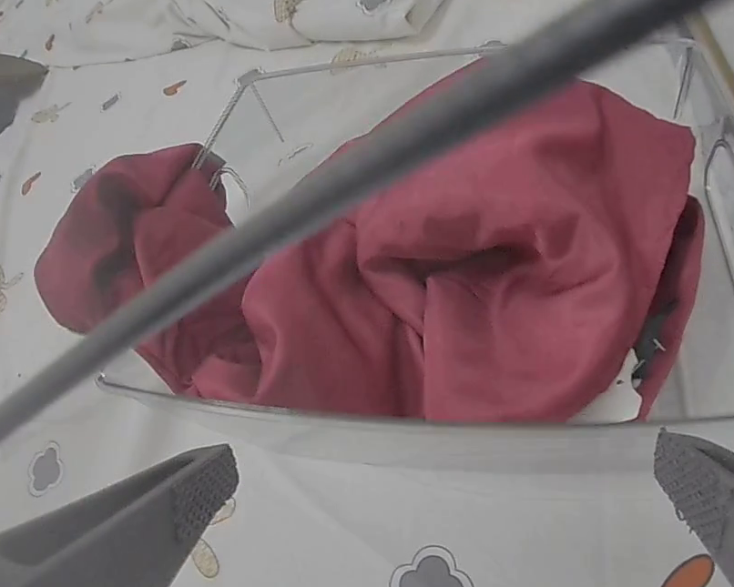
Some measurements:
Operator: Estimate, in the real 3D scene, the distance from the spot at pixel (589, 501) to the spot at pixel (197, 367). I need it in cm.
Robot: 23.0 cm.
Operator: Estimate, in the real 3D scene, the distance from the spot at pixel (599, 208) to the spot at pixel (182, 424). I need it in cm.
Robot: 32.6 cm.
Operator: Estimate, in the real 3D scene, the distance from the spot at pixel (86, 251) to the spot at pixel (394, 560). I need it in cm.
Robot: 23.8 cm.
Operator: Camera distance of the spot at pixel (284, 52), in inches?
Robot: 24.6 in.
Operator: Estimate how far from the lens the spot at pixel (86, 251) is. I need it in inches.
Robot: 8.6 in.
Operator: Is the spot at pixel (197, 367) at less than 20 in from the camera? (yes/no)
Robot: Yes.
